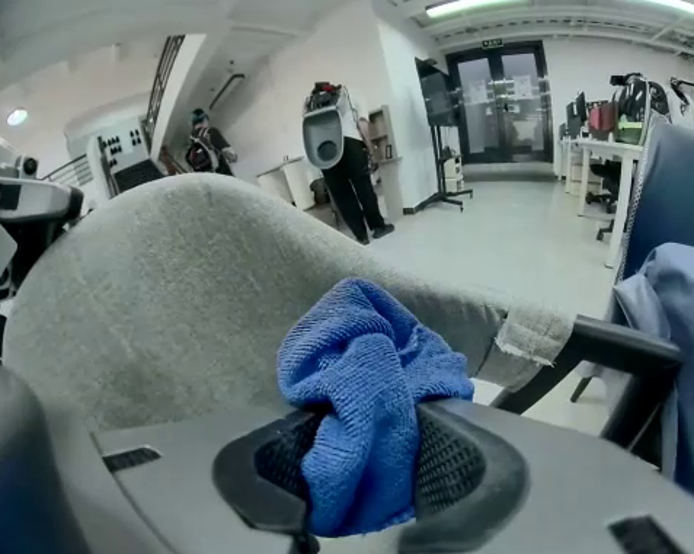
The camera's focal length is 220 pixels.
**Question:** Is point x=505, y=342 nearer than 30 cm to the camera or not? Write 1 for yes and 0 for no.
**Answer:** 1

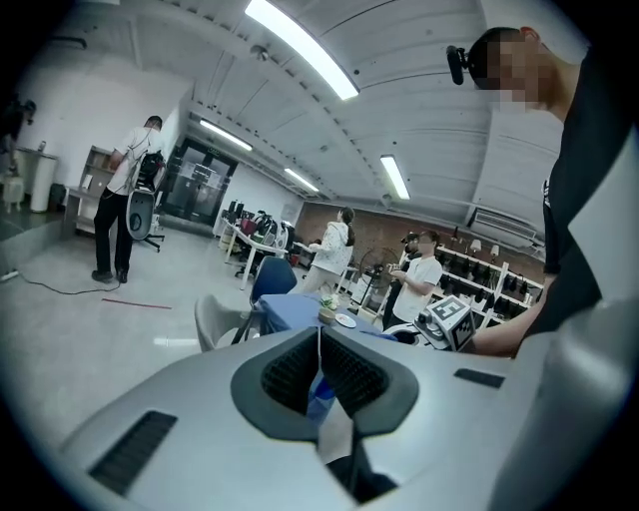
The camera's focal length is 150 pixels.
**Question:** Is point x=419, y=187 nearer than 100 cm to the camera or not? Write 1 for yes and 0 for no.
**Answer:** 0

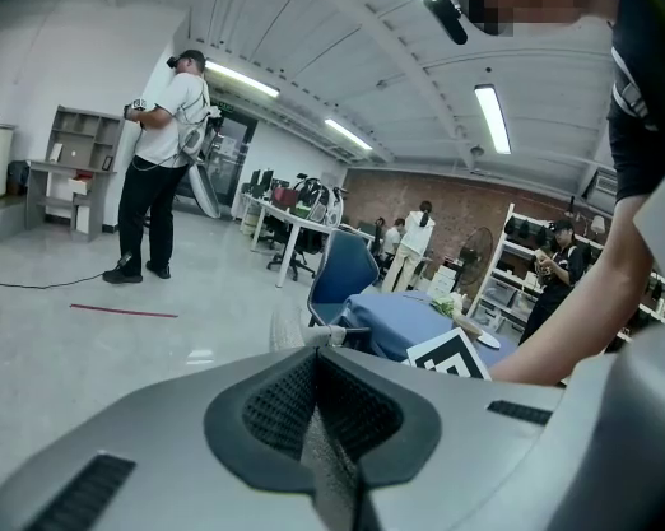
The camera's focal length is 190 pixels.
**Question:** Is point x=328, y=111 nearer than 600 cm to the camera or not? Write 1 for yes and 0 for no.
**Answer:** 1

